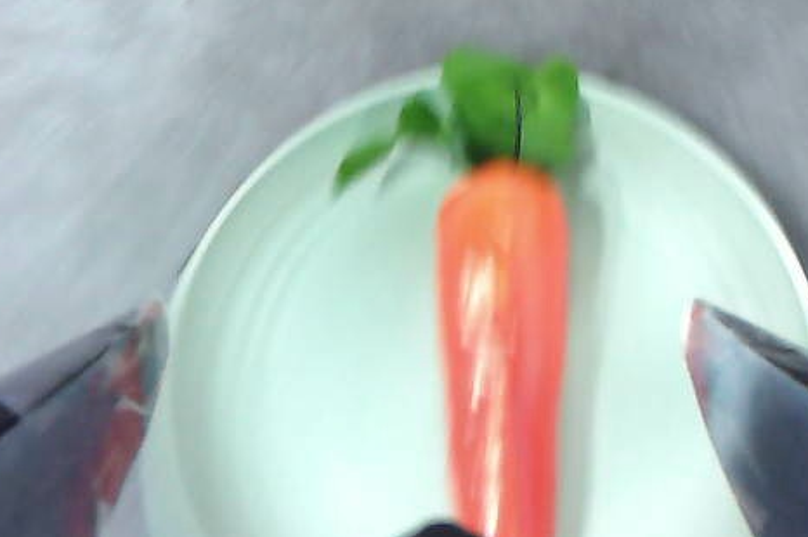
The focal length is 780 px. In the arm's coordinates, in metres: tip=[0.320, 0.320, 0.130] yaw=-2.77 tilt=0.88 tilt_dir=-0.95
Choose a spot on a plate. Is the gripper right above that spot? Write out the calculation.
Plate: pixel (295, 454)
Going straight down, the gripper lands at: (517, 410)
Gap right in the picture ≈ -0.078 m
Gap up in the picture ≈ -0.005 m
Picture right, in the arm's axes = (cos(yaw), sin(yaw)) = (cos(-2.77), sin(-2.77)) = (-0.932, -0.363)
Picture up, in the arm's axes = (-sin(yaw), cos(yaw)) = (0.363, -0.932)
Move = gap right · picture right + gap up · picture up = -0.078 · (-0.932, -0.363) + (-0.005) · (0.363, -0.932) = (0.071, 0.033) m
Goal = tip + move = (0.320, 0.320) + (0.071, 0.033) = (0.391, 0.353) m
Distance to move = √(0.071² + 0.033²) = 0.078 m
Lined up (within 0.02 m)? 0.078 ≥ 0.02, so no
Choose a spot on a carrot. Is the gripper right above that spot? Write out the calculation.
Carrot: pixel (510, 122)
Going straight down, the gripper lands at: (517, 410)
Gap right in the picture ≈ 0.003 m
Gap up in the picture ≈ 0.080 m
Picture right, in the arm's axes = (cos(yaw), sin(yaw)) = (cos(-2.77), sin(-2.77)) = (-0.932, -0.363)
Picture up, in the arm's axes = (-sin(yaw), cos(yaw)) = (0.363, -0.932)
Move = gap right · picture right + gap up · picture up = 0.003 · (-0.932, -0.363) + 0.080 · (0.363, -0.932) = (0.026, -0.076) m
Goal = tip + move = (0.320, 0.320) + (0.026, -0.076) = (0.346, 0.244) m
Distance to move = √(0.026² + (-0.076)²) = 0.080 m
Lined up (within 0.02 m)? 0.080 ≥ 0.02, so no
